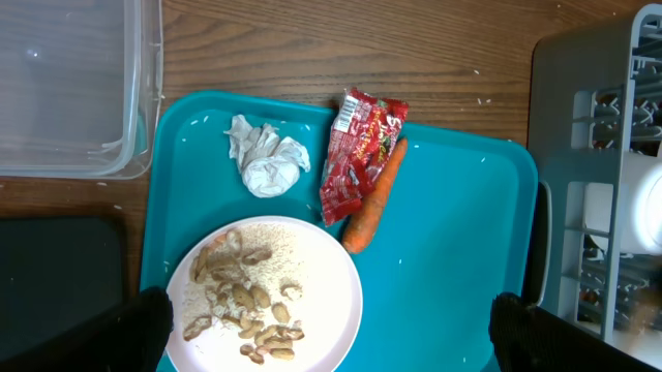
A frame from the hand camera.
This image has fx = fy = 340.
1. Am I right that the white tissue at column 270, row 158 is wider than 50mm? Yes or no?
Yes
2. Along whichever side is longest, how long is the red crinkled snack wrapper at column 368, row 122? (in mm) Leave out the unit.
128
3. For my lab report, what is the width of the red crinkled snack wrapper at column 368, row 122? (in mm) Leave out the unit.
57
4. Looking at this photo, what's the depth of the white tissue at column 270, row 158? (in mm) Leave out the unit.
298
